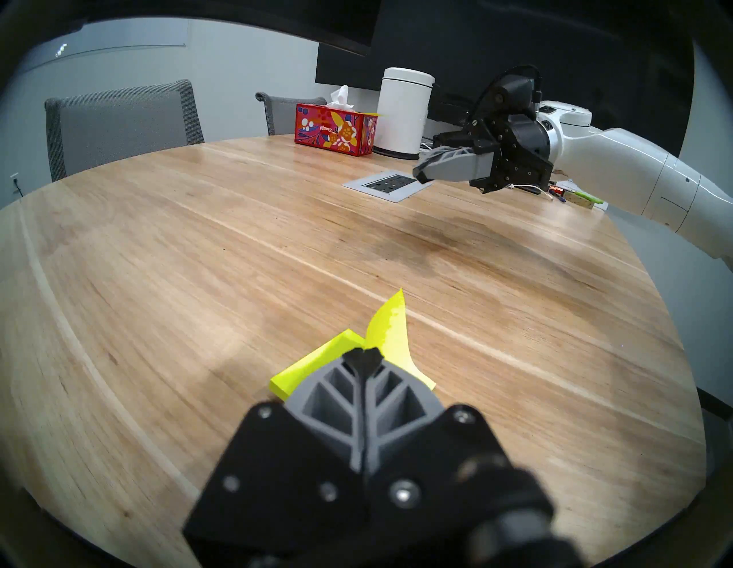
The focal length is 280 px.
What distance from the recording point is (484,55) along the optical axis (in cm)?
95.6

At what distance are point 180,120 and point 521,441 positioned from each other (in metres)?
1.06

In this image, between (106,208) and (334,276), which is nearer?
(334,276)

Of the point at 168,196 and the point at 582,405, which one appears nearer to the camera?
the point at 582,405

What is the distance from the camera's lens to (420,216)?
46.6 cm

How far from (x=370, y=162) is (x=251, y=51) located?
4.926ft

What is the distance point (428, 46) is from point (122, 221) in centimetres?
130.6

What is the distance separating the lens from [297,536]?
4.4 cm

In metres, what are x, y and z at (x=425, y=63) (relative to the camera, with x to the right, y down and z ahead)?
(0.262, -0.938, 1.079)

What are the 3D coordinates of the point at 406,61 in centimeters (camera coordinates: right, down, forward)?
(18.5, -97.2, 111.2)

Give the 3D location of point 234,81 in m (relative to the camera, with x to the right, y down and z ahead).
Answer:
(-0.867, -1.335, 1.643)

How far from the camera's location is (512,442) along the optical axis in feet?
0.53

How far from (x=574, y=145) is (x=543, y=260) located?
0.17 m

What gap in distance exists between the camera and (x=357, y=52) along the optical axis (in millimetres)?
350

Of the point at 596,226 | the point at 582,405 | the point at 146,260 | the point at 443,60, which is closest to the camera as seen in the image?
the point at 582,405

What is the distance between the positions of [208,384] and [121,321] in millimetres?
97

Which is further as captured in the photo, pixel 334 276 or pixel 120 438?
pixel 334 276

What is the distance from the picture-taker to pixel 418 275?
306 millimetres

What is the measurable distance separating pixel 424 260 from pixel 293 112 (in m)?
1.03

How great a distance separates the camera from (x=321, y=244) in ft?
1.08

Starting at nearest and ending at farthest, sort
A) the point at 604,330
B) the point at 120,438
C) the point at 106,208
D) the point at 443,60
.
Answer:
the point at 120,438 < the point at 604,330 < the point at 106,208 < the point at 443,60

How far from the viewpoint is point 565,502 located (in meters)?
0.13

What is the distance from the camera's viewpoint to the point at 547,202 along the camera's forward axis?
29.71 inches
